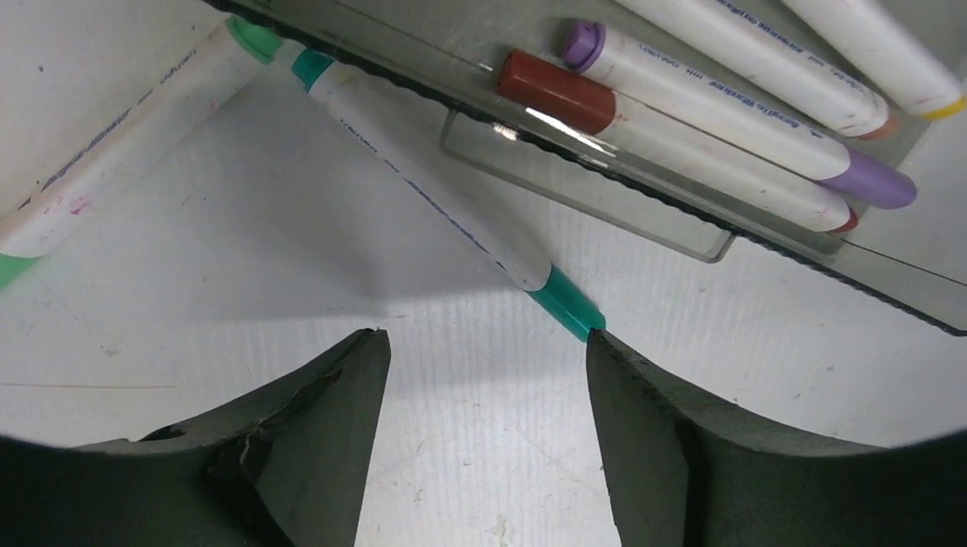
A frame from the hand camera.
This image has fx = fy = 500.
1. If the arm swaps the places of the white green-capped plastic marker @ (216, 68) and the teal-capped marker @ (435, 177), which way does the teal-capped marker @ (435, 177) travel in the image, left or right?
left
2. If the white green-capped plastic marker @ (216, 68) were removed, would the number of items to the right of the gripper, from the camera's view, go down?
no
